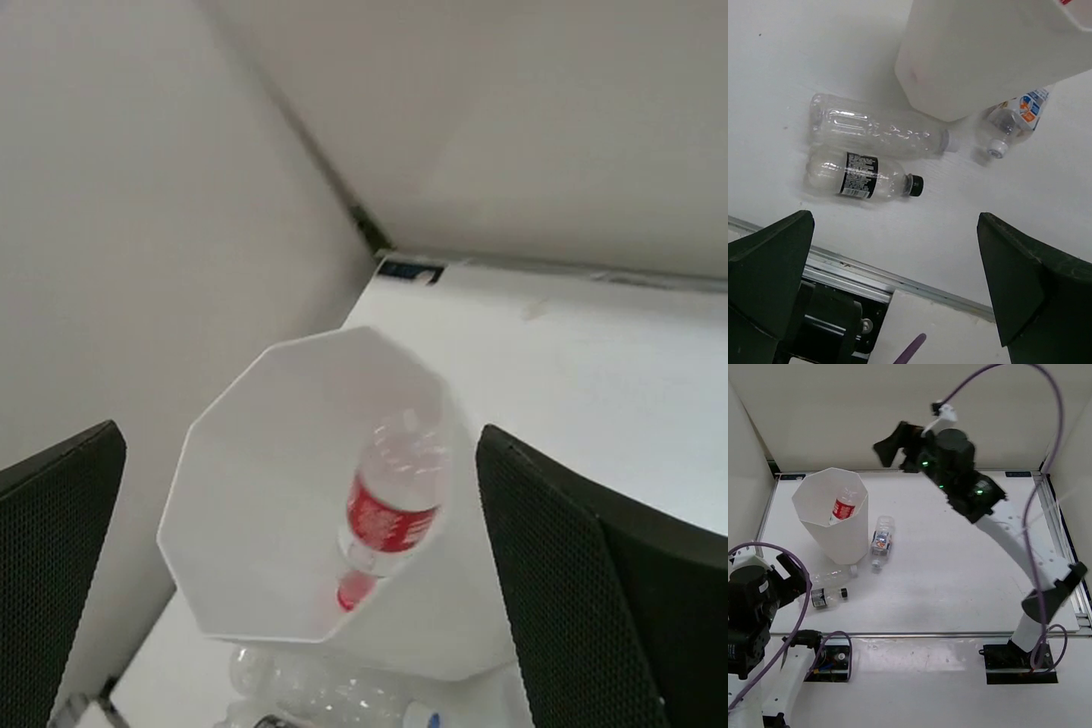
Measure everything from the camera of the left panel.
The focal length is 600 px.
By how much, and which way, is the bin at <248, 485> off to the side of the gripper?
5.5 cm to the left
Robot self-check: advance 6 cm in gripper direction; still short of the bin at <248, 485>?
Yes
